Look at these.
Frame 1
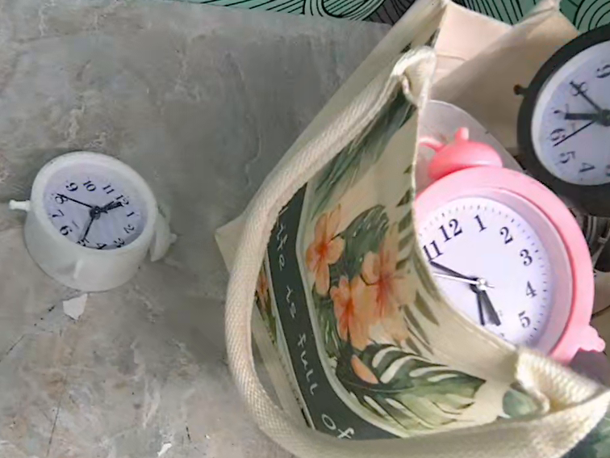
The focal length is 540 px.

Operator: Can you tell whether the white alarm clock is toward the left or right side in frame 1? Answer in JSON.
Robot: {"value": "left"}
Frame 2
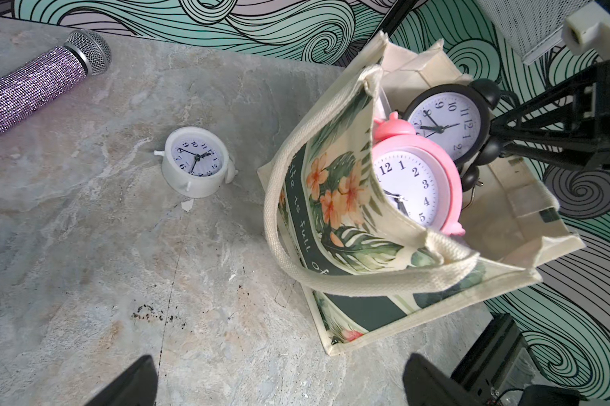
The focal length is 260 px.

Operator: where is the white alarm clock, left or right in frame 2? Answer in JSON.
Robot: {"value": "left"}
